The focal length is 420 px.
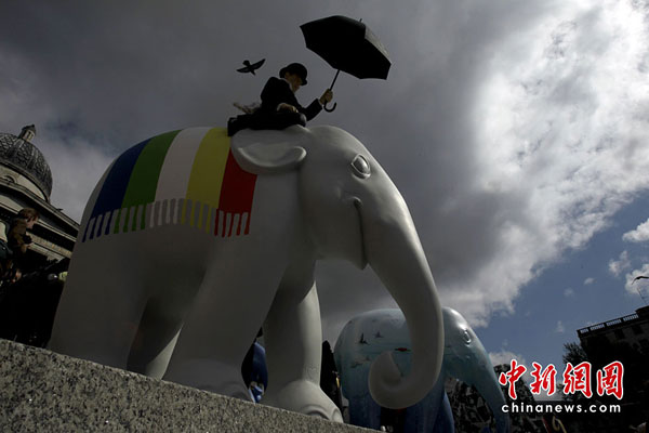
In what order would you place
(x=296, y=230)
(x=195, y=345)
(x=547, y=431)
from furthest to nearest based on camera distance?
(x=547, y=431), (x=296, y=230), (x=195, y=345)

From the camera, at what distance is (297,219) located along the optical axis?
6.48 feet

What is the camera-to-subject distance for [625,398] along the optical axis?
22297 millimetres

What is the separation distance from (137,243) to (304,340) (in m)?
0.94

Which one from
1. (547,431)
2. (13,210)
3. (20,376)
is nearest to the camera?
(20,376)

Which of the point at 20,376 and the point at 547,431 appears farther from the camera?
the point at 547,431

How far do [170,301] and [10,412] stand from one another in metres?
1.44

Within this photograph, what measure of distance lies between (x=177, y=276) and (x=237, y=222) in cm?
40

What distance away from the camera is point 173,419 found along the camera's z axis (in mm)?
880

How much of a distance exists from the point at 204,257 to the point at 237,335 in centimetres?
40

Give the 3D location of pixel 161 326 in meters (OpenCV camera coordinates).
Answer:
(-0.84, 0.57, 2.15)

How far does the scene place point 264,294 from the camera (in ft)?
5.82

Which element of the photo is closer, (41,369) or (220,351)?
(41,369)

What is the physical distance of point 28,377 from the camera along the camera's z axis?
0.66 meters

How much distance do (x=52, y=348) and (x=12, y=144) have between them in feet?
103

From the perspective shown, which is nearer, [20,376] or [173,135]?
[20,376]

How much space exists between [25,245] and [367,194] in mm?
2183

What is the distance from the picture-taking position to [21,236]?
254 cm

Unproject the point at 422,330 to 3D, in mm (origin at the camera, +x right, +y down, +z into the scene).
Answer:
(444, 518, 1888)

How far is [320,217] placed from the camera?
2.01m

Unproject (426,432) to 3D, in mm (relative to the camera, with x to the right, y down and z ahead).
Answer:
(1212, 2560, 4934)

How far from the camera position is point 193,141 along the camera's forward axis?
211 centimetres

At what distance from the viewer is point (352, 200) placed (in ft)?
6.70
